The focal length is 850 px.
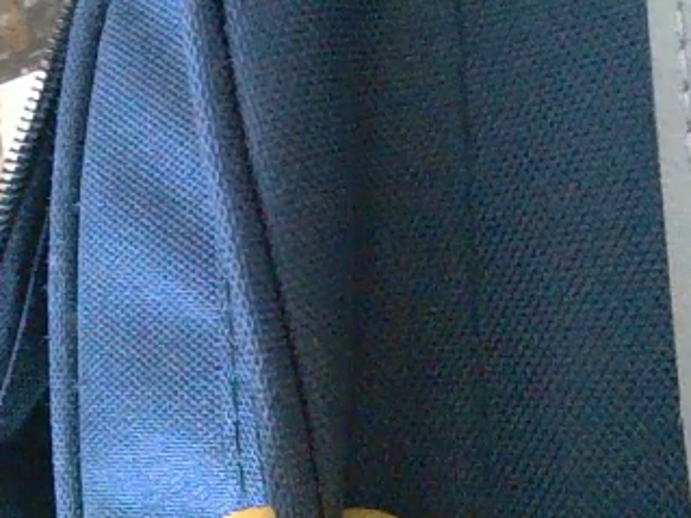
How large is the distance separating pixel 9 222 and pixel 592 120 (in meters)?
0.08

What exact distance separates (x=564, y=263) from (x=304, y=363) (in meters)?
0.03

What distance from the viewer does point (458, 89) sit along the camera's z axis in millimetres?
100

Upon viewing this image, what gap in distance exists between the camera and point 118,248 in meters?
0.10

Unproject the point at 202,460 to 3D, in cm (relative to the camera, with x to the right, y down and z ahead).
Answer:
(-1.7, 2.4, 10.2)

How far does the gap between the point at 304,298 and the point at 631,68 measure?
0.04 meters

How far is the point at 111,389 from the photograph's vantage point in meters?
0.11

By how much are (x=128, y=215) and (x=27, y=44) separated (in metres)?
0.60

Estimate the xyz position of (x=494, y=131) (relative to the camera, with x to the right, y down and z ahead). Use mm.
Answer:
(17, -15, 99)

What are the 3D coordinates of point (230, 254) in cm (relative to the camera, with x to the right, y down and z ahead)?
(-1.2, 0.0, 8.6)

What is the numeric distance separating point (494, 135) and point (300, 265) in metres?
0.03

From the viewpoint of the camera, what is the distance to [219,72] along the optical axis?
8.6 centimetres

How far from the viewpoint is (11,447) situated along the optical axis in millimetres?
119

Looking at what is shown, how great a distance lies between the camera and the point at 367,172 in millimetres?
97

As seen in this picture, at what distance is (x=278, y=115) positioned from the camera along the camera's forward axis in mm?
87

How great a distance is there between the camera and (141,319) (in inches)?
4.12

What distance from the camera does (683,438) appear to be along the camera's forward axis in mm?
94

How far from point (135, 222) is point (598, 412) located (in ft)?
0.19
